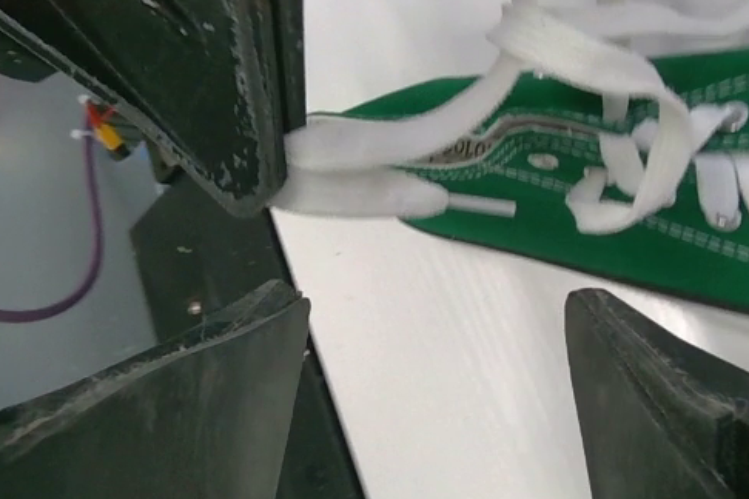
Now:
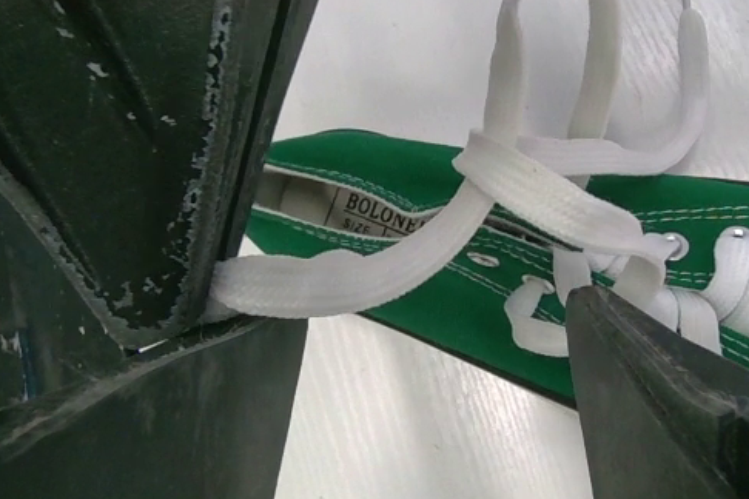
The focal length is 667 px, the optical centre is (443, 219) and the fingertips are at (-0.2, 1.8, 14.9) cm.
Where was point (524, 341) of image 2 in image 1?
[585, 225]
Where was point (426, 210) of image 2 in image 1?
[491, 126]
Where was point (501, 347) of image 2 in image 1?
[578, 242]
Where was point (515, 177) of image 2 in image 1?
[529, 33]
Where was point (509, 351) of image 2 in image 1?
[585, 245]
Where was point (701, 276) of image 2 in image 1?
out of view
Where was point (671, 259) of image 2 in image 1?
[728, 127]
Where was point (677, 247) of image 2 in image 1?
[732, 112]
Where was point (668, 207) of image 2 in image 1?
[725, 76]
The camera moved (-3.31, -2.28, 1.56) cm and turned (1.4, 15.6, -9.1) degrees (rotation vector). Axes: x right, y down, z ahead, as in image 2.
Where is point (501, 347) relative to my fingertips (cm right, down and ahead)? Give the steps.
Same point in image 1: (578, 242)
Lens distortion: small
Without the rotation = (578, 242) rotated by (-1.4, -15.6, 9.1) degrees = (389, 264)
Shift in x = 389 - 501 = -112 px
Pixels from centre = 389 - 443 = -54 px
Depth = (focal length * move right - pixels from centre * move ahead) / shift = (667 * (-3.31) - (-54) * 1.56) / (-112) = (-2207.77 - (-84.24)) / (-112) = -2123.53 / (-112) = 19.0 cm
Right of the camera = (x - centre x) * depth / focal length = (501 - 443) * 19.0 / 667 = 1.7 cm
Down from the camera = (y - centre y) * depth / focal length = (347 - 219) * 19.0 / 667 = 3.6 cm
From the fingertips = (right, down, depth) - fingertips = (1.7, 3.6, 19.0) - (-0.2, 1.8, 14.9) = (1.9, 1.8, 4.1) cm
Between the fingers? no
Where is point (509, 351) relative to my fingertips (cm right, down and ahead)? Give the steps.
Same point in image 1: (585, 245)
Lens distortion: small
Without the rotation = (585, 245) rotated by (-1.4, -15.6, 9.1) degrees = (395, 268)
Shift in x = 395 - 509 = -114 px
Pixels from centre = 395 - 443 = -48 px
Depth = (focal length * move right - pixels from centre * move ahead) / shift = (667 * (-3.31) - (-48) * 1.56) / (-114) = (-2207.77 - (-74.88)) / (-114) = -2132.89 / (-114) = 18.7 cm
Right of the camera = (x - centre x) * depth / focal length = (509 - 443) * 18.7 / 667 = 1.9 cm
Down from the camera = (y - centre y) * depth / focal length = (351 - 219) * 18.7 / 667 = 3.7 cm
From the fingertips = (right, down, depth) - fingertips = (1.9, 3.7, 18.7) - (-0.2, 1.8, 14.9) = (2.1, 1.9, 3.8) cm
Between the fingers? no
